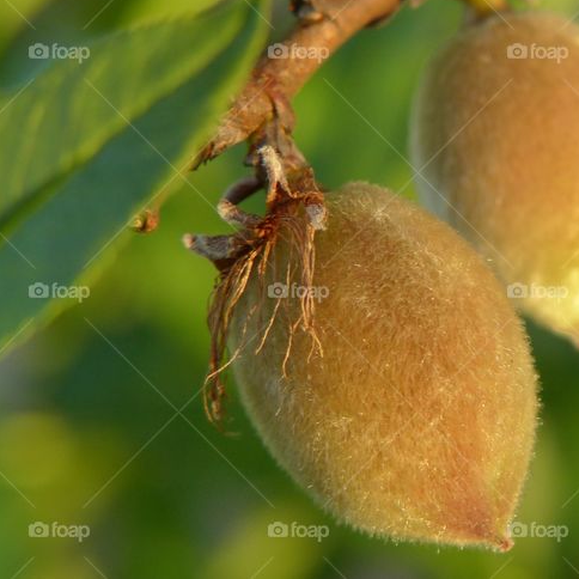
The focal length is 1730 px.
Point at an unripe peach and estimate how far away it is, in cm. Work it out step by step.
Pixel: (389, 373)
Edge pixels: (303, 212), (486, 546)
Size in pixels = sqrt((486 - 303)^2 + (546 - 212)^2) = 381 px
Physical size: about 3.1 cm
Depth = focal length * physical size / size in pixels = 1730 * 3.1 / 381 = 14.1 cm
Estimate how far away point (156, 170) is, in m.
0.123
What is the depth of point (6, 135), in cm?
13.4
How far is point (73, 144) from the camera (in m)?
0.131
